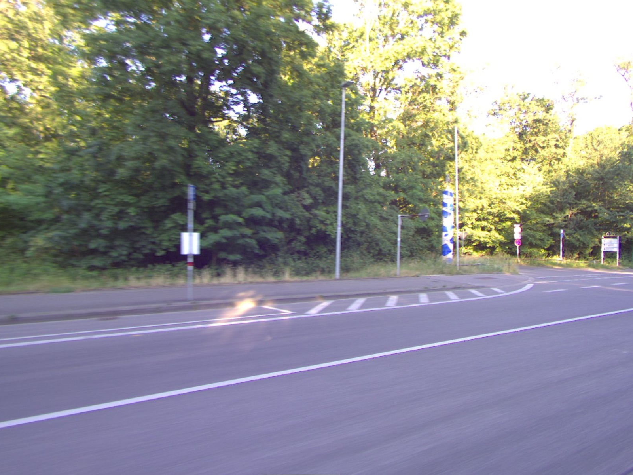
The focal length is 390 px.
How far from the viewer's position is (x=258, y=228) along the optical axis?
653 inches

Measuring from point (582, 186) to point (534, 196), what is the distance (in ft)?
17.9

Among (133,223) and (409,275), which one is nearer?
(133,223)

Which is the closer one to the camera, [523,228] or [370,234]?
[370,234]

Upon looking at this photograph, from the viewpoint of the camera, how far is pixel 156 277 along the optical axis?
13567 millimetres

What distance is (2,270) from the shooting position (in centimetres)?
1148

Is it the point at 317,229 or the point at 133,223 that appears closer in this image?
the point at 133,223

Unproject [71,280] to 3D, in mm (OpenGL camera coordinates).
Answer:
(-8278, -1384, -12909)

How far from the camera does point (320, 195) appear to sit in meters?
19.8

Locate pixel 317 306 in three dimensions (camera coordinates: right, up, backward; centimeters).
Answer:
(1, -173, -1021)

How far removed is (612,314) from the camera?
8.82 m

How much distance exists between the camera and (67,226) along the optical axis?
13.5m

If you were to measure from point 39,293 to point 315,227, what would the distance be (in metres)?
12.4

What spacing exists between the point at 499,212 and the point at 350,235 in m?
22.2

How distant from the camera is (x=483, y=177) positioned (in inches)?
1560

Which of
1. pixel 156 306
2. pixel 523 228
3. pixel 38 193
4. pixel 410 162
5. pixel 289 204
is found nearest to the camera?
pixel 156 306

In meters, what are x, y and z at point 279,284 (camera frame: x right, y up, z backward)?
(-1.35, -1.63, -13.93)

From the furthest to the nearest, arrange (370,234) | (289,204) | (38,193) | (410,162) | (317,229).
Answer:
(410,162) → (370,234) → (317,229) → (289,204) → (38,193)

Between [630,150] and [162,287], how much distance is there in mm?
39367

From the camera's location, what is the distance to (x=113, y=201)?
14288mm

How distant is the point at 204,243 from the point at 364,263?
9263 mm

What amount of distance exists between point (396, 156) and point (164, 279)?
642 inches

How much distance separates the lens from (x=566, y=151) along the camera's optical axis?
4487 centimetres
